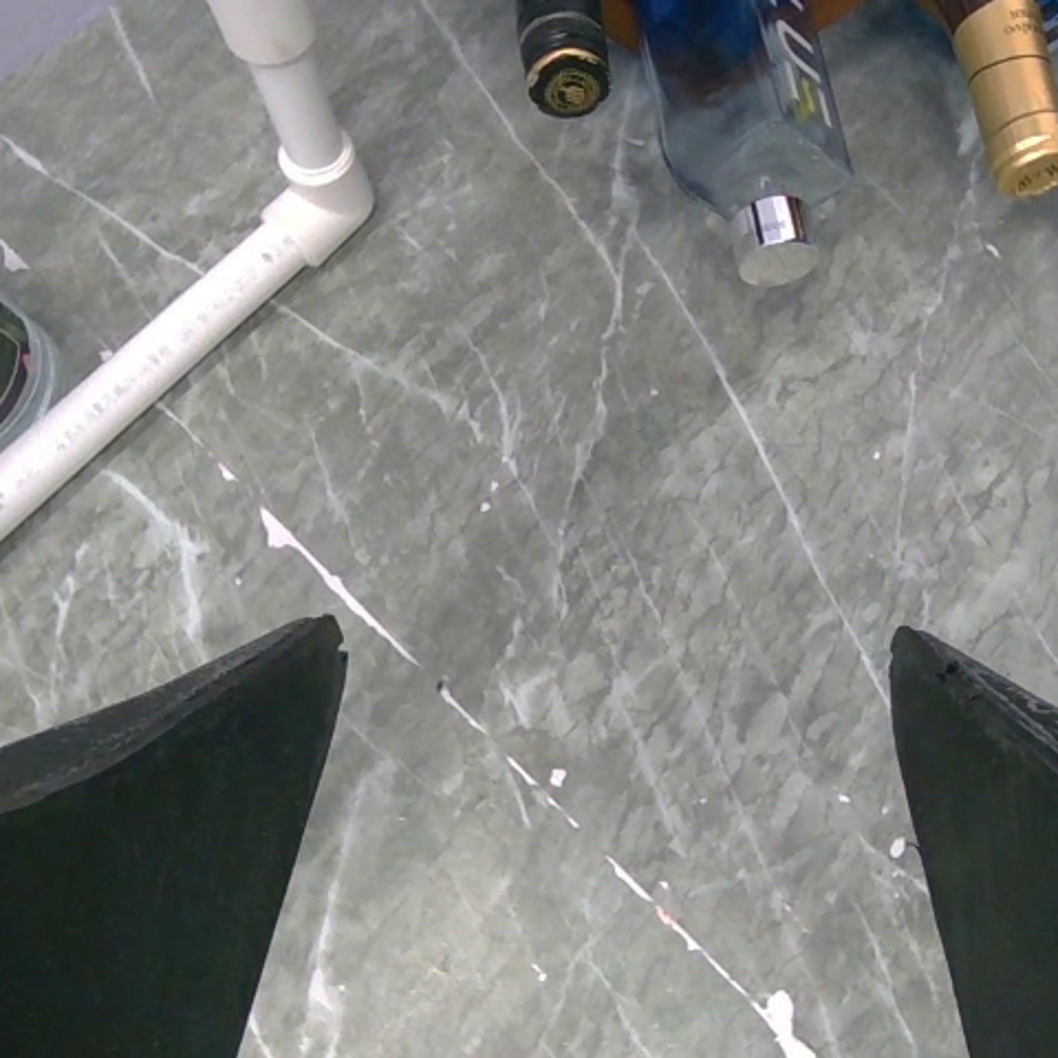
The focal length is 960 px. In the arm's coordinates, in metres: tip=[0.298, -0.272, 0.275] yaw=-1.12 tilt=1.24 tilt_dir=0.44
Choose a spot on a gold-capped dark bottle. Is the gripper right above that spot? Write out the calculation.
Gold-capped dark bottle: pixel (560, 49)
Going straight down, the gripper lands at: (613, 792)
Gap right in the picture ~ -0.022 m
Gap up in the picture ~ 0.218 m
Picture right, in the arm's axes = (cos(yaw), sin(yaw)) = (cos(-1.12), sin(-1.12)) = (0.436, -0.900)
Picture up, in the arm's axes = (-sin(yaw), cos(yaw)) = (0.900, 0.436)
Move = gap right * picture right + gap up * picture up = -0.022 * (0.436, -0.900) + 0.218 * (0.900, 0.436) = (0.187, 0.115) m
Target = tip + move = (0.298, -0.272) + (0.187, 0.115) = (0.485, -0.157) m
Length of the move = sqrt(0.187**2 + 0.115**2) = 0.220 m
Lined up (within 0.02 m)? 0.220 >= 0.02, so no
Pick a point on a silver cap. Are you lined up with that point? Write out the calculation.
Silver cap: pixel (781, 254)
Going straight down, the gripper lands at: (613, 792)
Gap right in the picture ~ 0.063 m
Gap up in the picture ~ 0.203 m
Picture right, in the arm's axes = (cos(yaw), sin(yaw)) = (cos(-1.12), sin(-1.12)) = (0.436, -0.900)
Picture up, in the arm's axes = (-sin(yaw), cos(yaw)) = (0.900, 0.436)
Move = gap right * picture right + gap up * picture up = 0.063 * (0.436, -0.900) + 0.203 * (0.900, 0.436) = (0.210, 0.032) m
Target = tip + move = (0.298, -0.272) + (0.210, 0.032) = (0.508, -0.240) m
Length of the move = sqrt(0.210**2 + 0.032**2) = 0.212 m
Lined up (within 0.02 m)? 0.212 >= 0.02, so no
